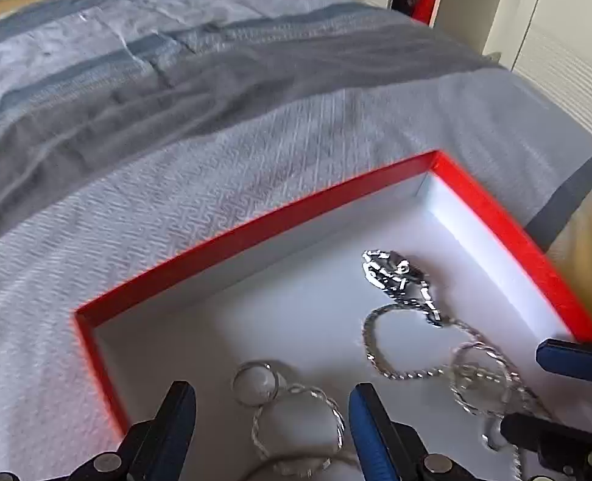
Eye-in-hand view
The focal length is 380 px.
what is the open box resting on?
a grey striped fabric
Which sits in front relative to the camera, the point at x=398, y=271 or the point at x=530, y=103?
point at x=398, y=271
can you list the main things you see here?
box, chains, rings or loops, striped fabric, gripper fingers
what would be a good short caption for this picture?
gripper reaching for jewelry in a red-rimmed box
